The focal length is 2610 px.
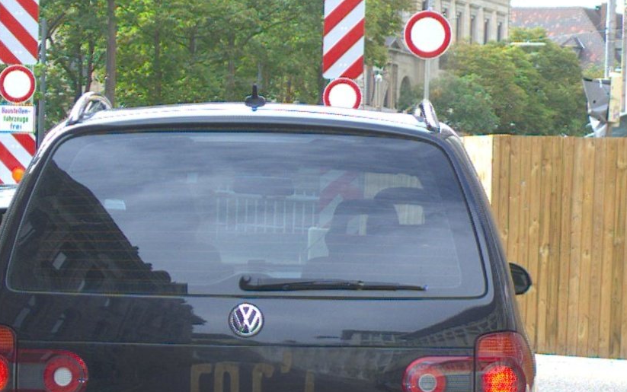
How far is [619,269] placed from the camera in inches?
931

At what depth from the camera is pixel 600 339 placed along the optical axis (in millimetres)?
23769

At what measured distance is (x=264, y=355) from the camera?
6979 millimetres

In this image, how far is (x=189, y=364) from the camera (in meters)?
6.98

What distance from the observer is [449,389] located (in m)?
7.03

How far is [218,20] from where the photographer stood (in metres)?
66.4
